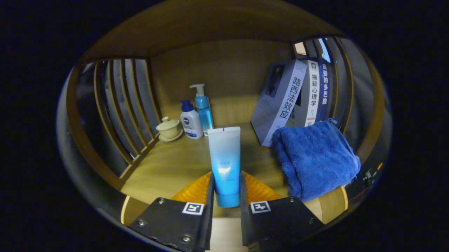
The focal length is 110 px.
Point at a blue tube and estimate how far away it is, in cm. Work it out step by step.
Position in the image: (225, 164)
Endpoints: (211, 167), (240, 167)
Apparent size = 240 − 211 = 29 px
Real size ≈ 3.3 cm
Depth = focal length × real size ÷ apparent size = 110 × 3.3 ÷ 29 = 12.5 cm
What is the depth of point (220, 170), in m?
0.12
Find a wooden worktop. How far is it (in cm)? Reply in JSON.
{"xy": [168, 164], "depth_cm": 24.7}
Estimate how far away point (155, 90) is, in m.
0.34
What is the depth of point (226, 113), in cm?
39.8
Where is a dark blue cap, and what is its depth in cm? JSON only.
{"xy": [186, 106], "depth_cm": 29.4}
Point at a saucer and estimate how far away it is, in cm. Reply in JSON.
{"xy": [171, 138], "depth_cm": 33.6}
